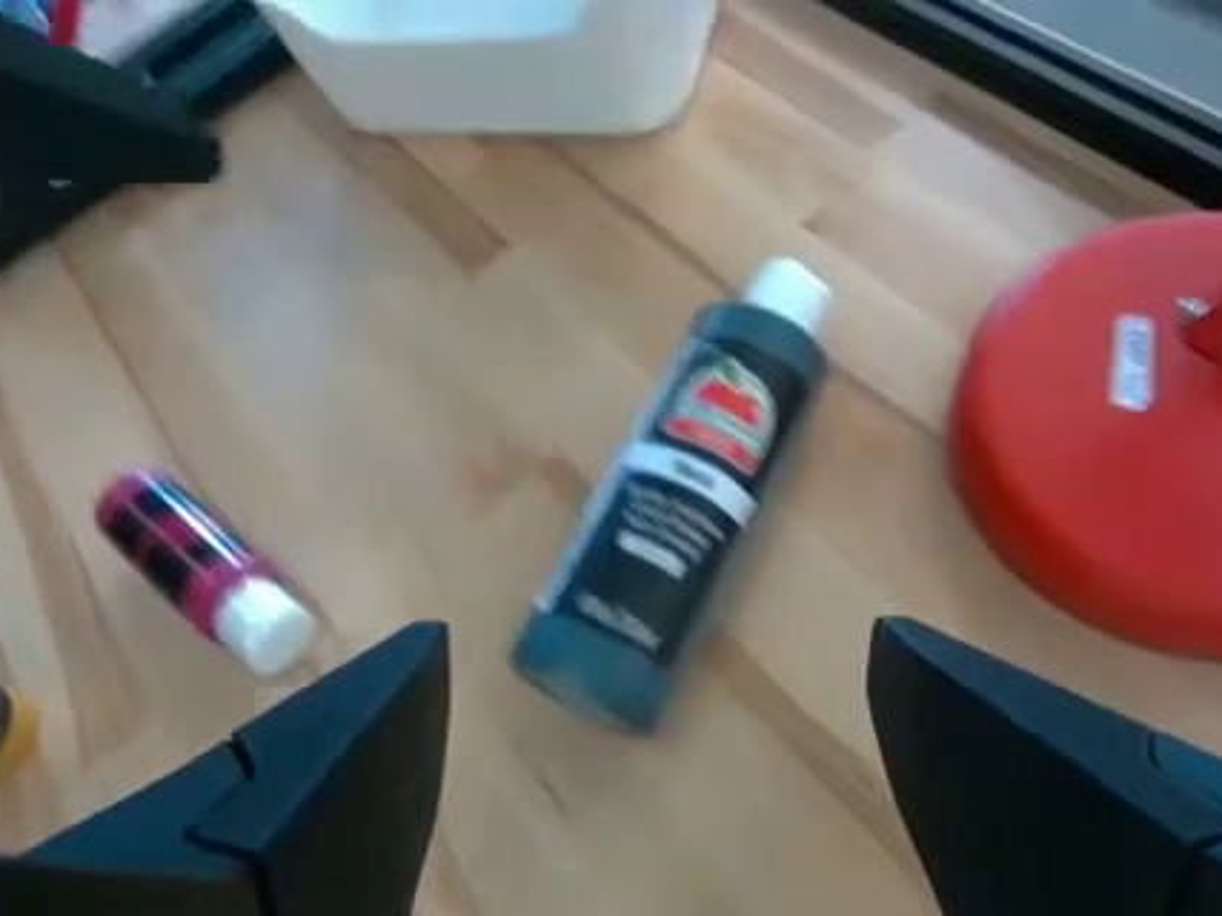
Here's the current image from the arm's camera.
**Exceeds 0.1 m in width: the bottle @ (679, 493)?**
no

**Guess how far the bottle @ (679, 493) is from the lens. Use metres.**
0.274 m, roughly.

